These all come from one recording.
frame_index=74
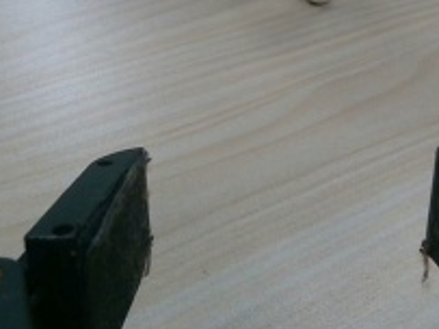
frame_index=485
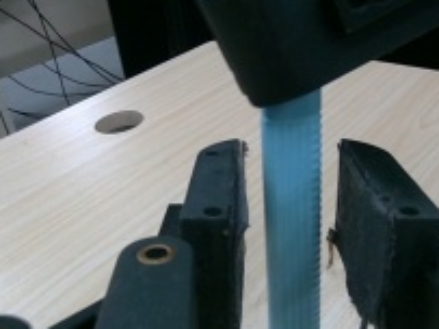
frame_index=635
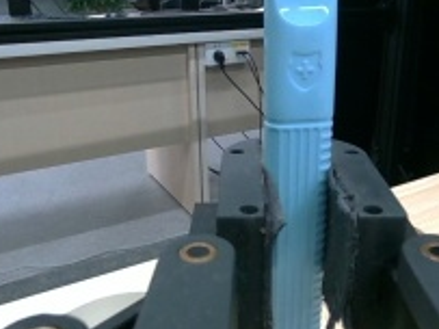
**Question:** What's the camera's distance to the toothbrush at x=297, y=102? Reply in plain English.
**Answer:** The toothbrush at x=297, y=102 sits about 8.5 cm away.

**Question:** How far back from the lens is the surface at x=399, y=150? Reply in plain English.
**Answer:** Depth: 144.6 cm.

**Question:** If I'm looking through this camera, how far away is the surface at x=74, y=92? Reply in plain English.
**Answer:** Estimated at 149.5 cm.

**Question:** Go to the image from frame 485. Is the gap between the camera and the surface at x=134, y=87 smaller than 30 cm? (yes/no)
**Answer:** no

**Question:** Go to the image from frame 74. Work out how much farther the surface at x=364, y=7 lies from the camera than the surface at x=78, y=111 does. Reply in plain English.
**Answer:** It's 5.4 cm farther away.

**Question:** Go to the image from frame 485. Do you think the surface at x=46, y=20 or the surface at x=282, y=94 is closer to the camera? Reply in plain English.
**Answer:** Going with the surface at x=282, y=94.

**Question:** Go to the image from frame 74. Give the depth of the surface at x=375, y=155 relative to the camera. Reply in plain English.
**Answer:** 17.4 cm, roughly.

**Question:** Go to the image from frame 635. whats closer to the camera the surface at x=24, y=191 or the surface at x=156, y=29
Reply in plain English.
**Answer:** Looks like the surface at x=156, y=29.

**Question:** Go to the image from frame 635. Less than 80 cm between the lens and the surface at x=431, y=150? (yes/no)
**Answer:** no

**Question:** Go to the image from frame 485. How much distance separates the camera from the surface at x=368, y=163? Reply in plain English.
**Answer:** Depth: 9.2 cm.

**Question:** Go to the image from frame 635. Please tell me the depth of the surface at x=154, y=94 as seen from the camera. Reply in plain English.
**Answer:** 161.7 cm, roughly.

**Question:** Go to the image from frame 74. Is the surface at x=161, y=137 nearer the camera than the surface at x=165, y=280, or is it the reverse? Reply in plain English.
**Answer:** The surface at x=165, y=280 is in front.

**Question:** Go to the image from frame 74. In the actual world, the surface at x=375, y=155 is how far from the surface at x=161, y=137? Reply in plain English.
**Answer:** Roughly 8.2 cm.

